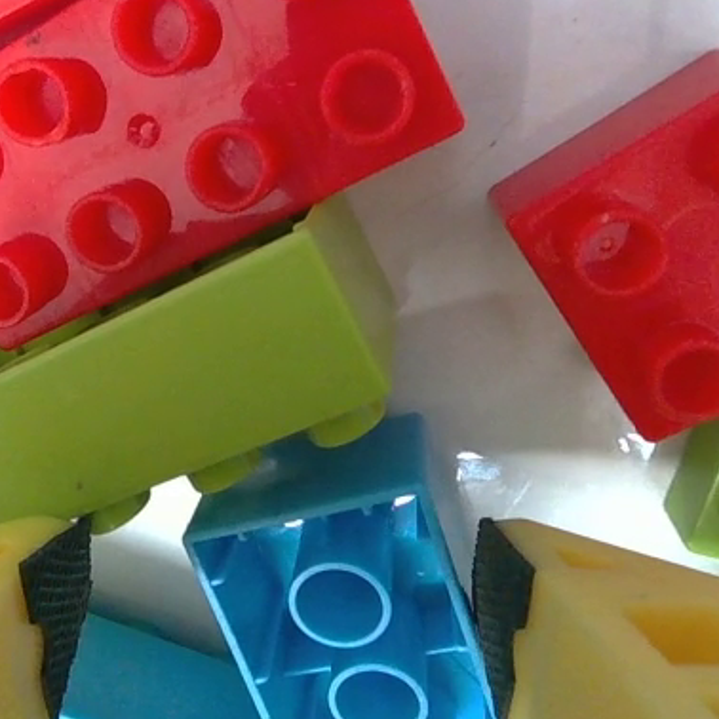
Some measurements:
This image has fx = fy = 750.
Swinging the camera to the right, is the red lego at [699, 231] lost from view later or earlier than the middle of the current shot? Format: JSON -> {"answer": "later"}
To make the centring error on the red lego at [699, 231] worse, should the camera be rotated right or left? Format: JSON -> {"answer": "left"}
